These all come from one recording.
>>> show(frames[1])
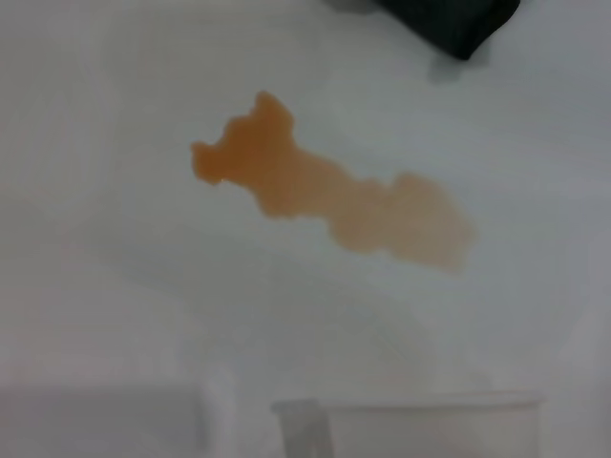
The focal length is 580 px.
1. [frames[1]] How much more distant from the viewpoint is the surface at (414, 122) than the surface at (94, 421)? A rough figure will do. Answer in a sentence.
The gap is 3 inches.
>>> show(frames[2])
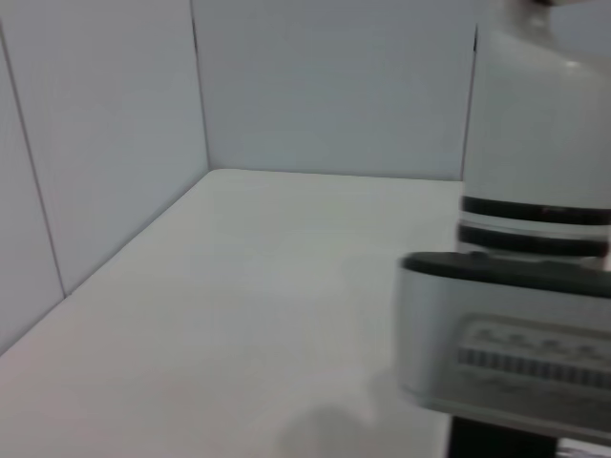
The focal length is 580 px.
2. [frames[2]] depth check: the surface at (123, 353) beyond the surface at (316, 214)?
no
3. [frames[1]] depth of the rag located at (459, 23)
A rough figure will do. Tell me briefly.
Around 12 inches.
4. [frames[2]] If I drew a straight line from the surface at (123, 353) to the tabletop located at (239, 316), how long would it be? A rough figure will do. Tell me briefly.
Close to 4 inches.
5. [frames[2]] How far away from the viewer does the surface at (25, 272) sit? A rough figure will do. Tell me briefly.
Depth: 21 inches.
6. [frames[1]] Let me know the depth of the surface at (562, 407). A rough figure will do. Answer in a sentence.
It's roughly 10 inches from the lens.
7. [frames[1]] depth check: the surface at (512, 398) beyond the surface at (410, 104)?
no
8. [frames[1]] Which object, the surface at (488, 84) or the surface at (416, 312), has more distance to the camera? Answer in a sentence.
My answer is the surface at (488, 84).
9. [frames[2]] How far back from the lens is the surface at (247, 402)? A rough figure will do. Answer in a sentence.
It's roughly 18 inches from the lens.
